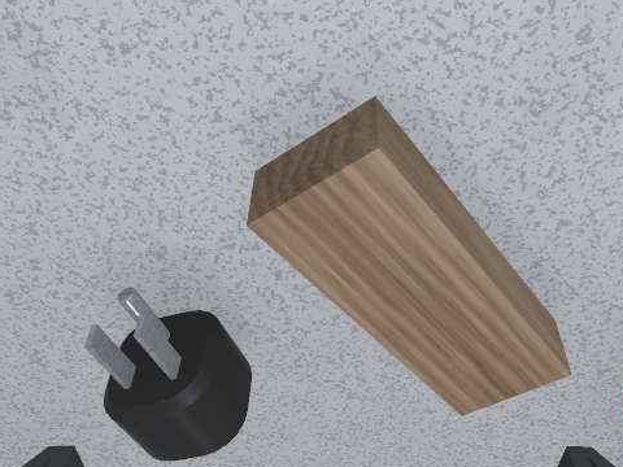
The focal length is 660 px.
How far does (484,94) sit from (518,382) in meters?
0.079

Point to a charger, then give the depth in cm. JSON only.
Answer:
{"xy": [179, 391], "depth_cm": 15.9}

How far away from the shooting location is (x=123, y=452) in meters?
0.236

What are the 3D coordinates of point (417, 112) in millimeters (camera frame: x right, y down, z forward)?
(22, -25, 136)

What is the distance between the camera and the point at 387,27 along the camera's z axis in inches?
4.89

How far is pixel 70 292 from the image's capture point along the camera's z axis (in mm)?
179

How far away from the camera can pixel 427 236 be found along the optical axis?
5.34 inches

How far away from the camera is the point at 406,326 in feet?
0.511

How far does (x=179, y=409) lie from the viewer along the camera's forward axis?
0.519 feet

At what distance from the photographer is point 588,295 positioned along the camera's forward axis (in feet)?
0.567

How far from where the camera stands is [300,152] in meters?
0.140

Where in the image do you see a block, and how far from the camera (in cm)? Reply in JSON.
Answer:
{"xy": [406, 261], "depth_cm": 14.1}

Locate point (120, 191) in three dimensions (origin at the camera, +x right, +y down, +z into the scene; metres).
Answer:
(-0.044, -0.010, 0.154)
